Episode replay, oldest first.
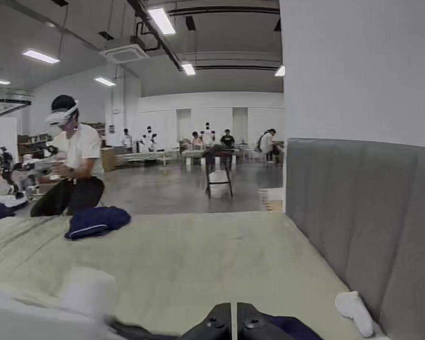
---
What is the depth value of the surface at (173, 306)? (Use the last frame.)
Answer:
18.1 in
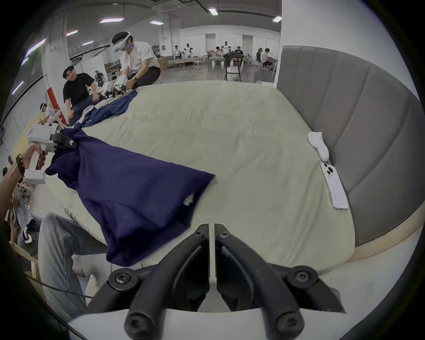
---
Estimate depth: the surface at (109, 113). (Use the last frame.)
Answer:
21.8 in
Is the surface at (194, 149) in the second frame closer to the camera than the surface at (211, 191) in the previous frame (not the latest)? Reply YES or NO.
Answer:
YES
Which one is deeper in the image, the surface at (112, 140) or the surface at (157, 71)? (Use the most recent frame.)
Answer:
the surface at (157, 71)
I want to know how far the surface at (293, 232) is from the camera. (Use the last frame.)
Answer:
7.8 in
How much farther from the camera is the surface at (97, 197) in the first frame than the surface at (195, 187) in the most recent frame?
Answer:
48.8 in
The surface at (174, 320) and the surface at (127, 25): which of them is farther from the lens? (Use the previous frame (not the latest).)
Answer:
the surface at (127, 25)
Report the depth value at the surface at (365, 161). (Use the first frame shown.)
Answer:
17.1 in
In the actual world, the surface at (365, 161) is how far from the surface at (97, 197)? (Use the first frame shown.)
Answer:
63.2 in
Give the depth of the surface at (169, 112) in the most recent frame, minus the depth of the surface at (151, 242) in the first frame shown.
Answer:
-12.2 in
